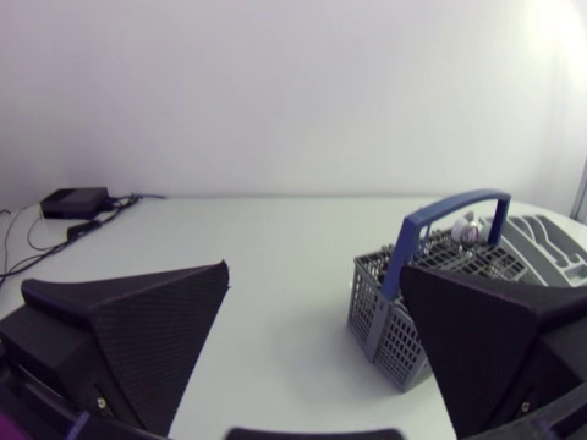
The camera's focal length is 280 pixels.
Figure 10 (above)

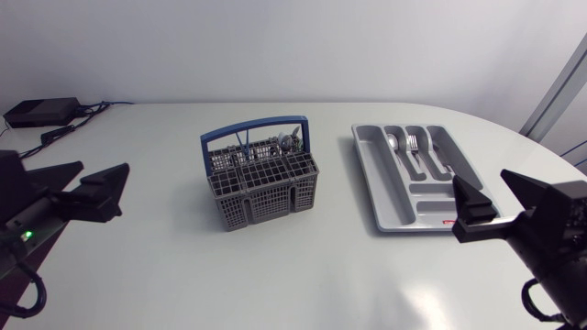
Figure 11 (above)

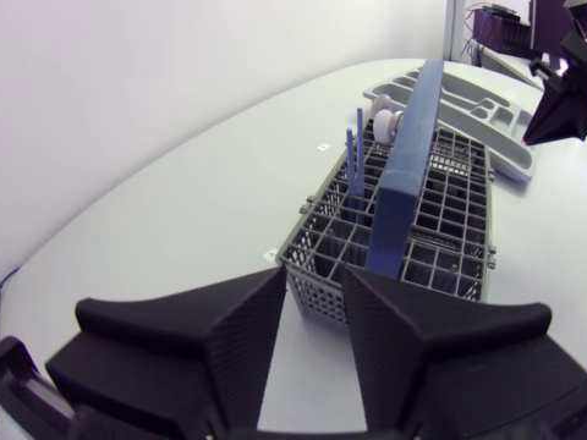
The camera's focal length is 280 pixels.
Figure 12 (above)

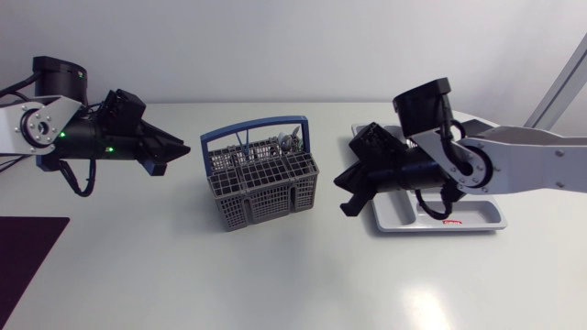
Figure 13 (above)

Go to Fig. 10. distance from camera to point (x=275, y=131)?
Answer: 0.713 meters.
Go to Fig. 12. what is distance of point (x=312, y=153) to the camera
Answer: 0.472 meters.
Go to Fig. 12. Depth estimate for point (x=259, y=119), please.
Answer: 0.583 meters.
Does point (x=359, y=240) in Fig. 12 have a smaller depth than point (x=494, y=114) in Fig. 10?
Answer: Yes.
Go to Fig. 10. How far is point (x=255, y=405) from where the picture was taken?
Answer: 0.270 meters.
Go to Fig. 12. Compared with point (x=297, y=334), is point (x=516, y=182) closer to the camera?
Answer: No.
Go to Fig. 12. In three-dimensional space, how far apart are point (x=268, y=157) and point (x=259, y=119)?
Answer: 0.154 meters.
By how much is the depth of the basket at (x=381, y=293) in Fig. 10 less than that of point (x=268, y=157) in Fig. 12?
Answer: 0.206 meters.
